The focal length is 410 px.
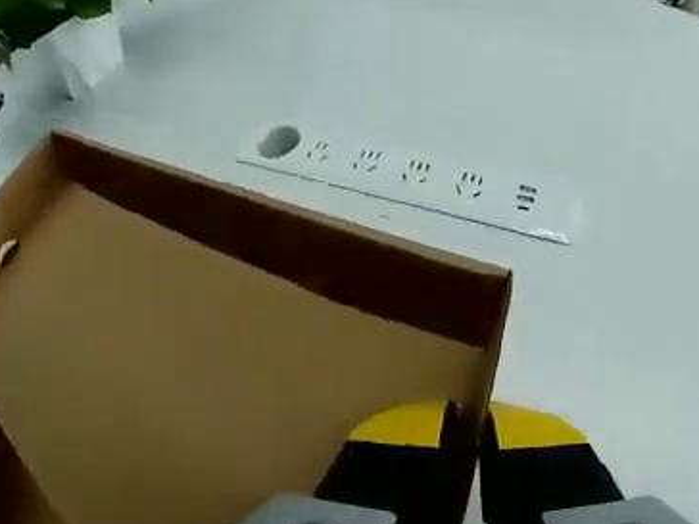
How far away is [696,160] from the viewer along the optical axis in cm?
26.1

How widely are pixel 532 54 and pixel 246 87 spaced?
32.0 cm

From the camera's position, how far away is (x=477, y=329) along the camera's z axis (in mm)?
132

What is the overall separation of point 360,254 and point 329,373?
4.4 centimetres

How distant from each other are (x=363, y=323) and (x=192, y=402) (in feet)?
0.248

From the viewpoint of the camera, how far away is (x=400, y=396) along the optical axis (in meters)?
0.131

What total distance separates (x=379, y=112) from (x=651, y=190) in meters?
0.247

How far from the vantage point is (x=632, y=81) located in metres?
0.330

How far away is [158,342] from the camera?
0.159 metres

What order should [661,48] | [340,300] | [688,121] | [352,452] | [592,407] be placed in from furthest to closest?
[661,48], [688,121], [592,407], [340,300], [352,452]

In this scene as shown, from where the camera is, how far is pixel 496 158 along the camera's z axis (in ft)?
0.968

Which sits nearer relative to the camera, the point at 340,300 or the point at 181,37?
the point at 340,300

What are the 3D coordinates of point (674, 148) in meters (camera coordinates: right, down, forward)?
(0.293, -0.101, 0.271)

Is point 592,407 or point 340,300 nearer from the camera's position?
point 340,300

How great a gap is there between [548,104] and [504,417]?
328 mm

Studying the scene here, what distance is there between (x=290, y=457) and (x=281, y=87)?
0.366 meters

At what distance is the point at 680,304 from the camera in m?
0.203

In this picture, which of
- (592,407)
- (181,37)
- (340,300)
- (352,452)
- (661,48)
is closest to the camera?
(352,452)

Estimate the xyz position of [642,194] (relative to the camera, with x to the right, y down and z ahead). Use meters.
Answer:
(0.226, -0.050, 0.253)

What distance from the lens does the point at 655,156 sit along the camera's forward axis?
270 mm

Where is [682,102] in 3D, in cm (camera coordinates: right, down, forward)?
(35.4, -17.2, 30.3)

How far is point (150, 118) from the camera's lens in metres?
0.412
